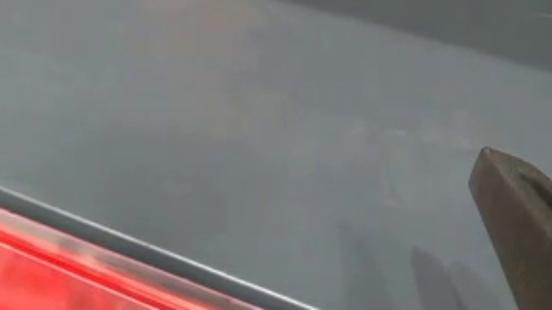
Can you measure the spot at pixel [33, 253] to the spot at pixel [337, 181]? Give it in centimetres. The distance separating the spot at pixel [33, 253] and the spot at pixel [337, 181] is roughly 9.3 cm.
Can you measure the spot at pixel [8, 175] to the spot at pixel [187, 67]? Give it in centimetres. The distance separating the spot at pixel [8, 175] and the spot at pixel [187, 67] is roughly 7.3 cm.
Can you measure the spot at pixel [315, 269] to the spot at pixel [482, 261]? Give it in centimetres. The distance separating the spot at pixel [315, 269] and the spot at pixel [482, 261] is roughly 4.6 cm.
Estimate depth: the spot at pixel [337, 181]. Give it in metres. In camera coordinates, the spot at pixel [337, 181] has a depth of 0.191 m.
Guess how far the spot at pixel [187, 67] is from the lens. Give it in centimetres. From the viewpoint of this photo, the spot at pixel [187, 67] is 21.8 cm away.
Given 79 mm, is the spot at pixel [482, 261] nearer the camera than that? No
